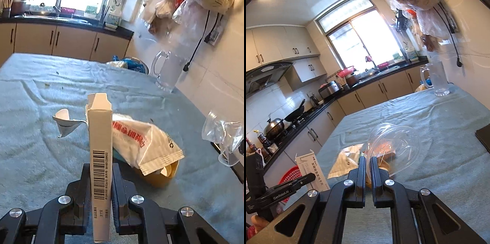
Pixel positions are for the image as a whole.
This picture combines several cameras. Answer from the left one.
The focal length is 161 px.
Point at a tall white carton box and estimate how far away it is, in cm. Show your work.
Position in the image: (99, 151)
Opposite edges: (89, 168), (112, 166)
Apparent size = √((112 - 89)² + (168 - 166)²) = 23 px
True size ≈ 1.4 cm
Depth = focal length · true size / apparent size = 161 · 1.4 / 23 = 9.8 cm
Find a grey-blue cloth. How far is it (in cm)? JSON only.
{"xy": [11, 141], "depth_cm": 21.0}
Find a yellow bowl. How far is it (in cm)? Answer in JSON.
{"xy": [162, 175], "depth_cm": 20.6}
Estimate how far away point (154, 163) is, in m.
0.162
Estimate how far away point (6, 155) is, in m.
0.190
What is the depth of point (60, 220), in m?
0.068
